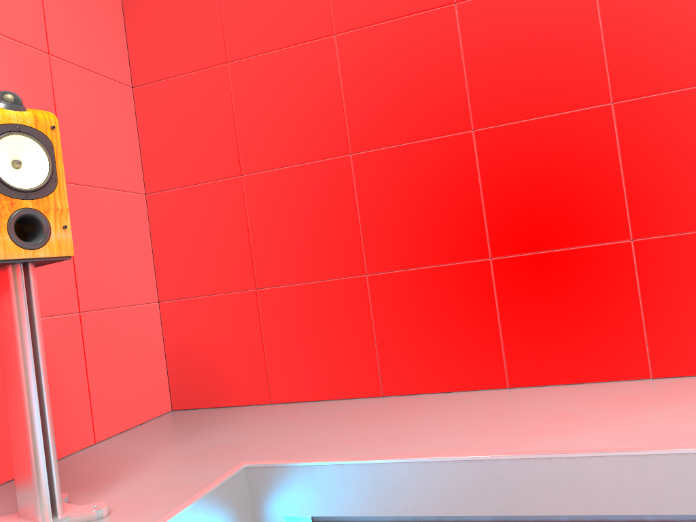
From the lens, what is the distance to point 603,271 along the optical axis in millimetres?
2190

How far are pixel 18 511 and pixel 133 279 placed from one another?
46.3 inches

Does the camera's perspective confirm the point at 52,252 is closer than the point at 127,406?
Yes

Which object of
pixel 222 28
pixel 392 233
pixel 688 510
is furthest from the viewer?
pixel 222 28

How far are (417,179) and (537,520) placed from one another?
1.29 meters

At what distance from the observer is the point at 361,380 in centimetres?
247

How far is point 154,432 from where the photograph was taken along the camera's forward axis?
7.70 ft

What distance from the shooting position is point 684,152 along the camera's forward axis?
6.91ft

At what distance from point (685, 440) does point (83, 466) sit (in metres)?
1.78

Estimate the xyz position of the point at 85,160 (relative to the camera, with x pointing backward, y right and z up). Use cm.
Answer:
(-243, -106, 40)

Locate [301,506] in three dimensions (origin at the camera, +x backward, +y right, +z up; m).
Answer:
(-1.70, -0.13, -0.69)

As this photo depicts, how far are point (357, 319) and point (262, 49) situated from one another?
4.01 feet

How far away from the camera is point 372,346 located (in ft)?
8.07

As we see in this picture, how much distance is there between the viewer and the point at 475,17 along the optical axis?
232 cm

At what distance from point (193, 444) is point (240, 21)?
1.76 metres

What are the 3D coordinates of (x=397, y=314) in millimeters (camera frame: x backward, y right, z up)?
(-2425, 198, -215)

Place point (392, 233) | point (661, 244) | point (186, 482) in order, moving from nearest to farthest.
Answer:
point (186, 482) → point (661, 244) → point (392, 233)

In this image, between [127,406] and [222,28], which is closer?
[127,406]

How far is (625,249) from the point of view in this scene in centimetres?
217

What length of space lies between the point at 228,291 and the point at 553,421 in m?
1.47

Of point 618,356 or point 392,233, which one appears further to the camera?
point 392,233

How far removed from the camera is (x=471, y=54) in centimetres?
232

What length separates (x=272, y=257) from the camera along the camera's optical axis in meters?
2.59
